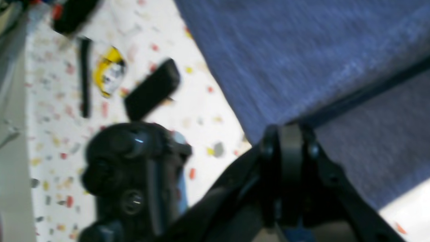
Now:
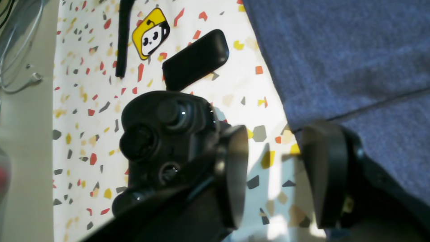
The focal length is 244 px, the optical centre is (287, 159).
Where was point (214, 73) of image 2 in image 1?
[171, 100]
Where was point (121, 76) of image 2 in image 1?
[88, 116]
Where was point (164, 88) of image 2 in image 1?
[126, 120]
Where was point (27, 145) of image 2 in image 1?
[9, 199]
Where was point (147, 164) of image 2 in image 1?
[111, 195]
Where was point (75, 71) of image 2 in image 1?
[46, 119]
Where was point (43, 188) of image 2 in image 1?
[29, 237]
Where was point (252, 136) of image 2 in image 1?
[213, 153]
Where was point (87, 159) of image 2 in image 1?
[64, 202]
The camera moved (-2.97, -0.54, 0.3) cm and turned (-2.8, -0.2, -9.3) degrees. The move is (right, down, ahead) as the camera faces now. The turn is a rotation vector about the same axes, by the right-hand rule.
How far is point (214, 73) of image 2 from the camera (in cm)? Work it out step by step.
Match in image 1: (171, 100)
Lens distortion: small
Without the rotation = (171, 100) rotated by (2.8, 0.2, 9.3) degrees = (182, 69)
Disparity in x = 182 - 214 = -32 px
Pixels from centre = 182 - 287 = -105 px
Depth = (focal length * move right - pixels from centre * move ahead) / disparity = (244 * (-2.97) - (-105) * 0.3) / (-32) = (-724.68 - (-31.5)) / (-32) = -693.18 / (-32) = 21.7 cm
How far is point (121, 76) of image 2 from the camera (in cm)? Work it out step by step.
Match in image 1: (88, 116)
Lens distortion: small
Without the rotation = (88, 116) rotated by (2.8, 0.2, 9.3) degrees = (97, 72)
Disparity in x = 97 - 121 = -24 px
Pixels from centre = 97 - 287 = -190 px
Depth = (focal length * move right - pixels from centre * move ahead) / disparity = (244 * (-2.97) - (-190) * 0.3) / (-24) = (-724.68 - (-57)) / (-24) = -667.68 / (-24) = 27.8 cm
